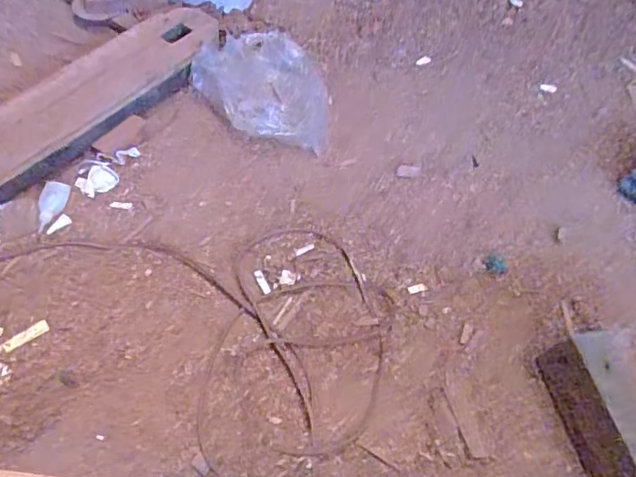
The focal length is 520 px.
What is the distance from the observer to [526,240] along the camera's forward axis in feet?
2.535

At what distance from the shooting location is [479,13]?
1.058m

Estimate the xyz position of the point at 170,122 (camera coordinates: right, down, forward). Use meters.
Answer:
(-0.228, -0.180, 0.773)

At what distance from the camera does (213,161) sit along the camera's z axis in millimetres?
763

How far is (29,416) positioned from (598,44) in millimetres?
1125

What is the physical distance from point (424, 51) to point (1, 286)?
78.8cm

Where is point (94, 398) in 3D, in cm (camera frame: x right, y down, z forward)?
(-24.6, 17.7, 54.2)

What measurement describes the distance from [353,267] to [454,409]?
0.204 meters

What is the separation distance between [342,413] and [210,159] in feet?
1.338

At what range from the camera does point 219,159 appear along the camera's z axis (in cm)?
76.4

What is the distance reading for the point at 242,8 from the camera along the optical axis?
993 mm

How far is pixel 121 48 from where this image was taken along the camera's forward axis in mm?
817

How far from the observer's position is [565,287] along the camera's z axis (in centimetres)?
73.6

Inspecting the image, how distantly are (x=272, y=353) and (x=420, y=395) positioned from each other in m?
0.175

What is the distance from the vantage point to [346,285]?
67.5 cm

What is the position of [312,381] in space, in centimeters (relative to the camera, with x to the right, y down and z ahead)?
(-0.8, 16.4, 59.9)

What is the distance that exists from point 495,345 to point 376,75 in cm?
49.5

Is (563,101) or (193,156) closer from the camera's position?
(193,156)

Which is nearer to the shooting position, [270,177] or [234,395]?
[234,395]

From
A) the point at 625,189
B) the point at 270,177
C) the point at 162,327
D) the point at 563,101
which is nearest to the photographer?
the point at 162,327

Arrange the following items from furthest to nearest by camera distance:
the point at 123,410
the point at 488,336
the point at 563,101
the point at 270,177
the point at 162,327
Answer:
1. the point at 563,101
2. the point at 270,177
3. the point at 488,336
4. the point at 162,327
5. the point at 123,410

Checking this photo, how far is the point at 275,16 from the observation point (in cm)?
100.4
